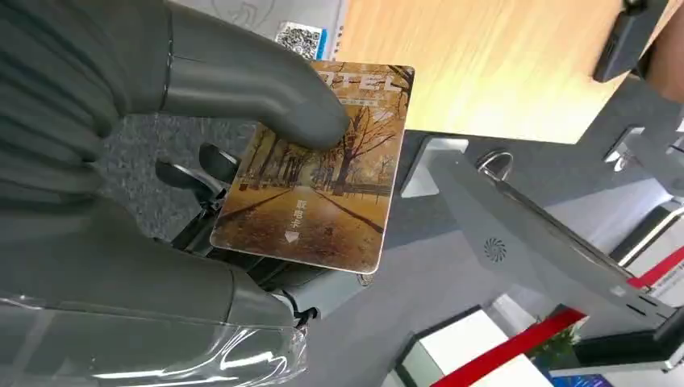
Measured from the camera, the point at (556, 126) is 41 cm away.
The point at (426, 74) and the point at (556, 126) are 25 cm apart.
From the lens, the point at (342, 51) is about 21 cm away.
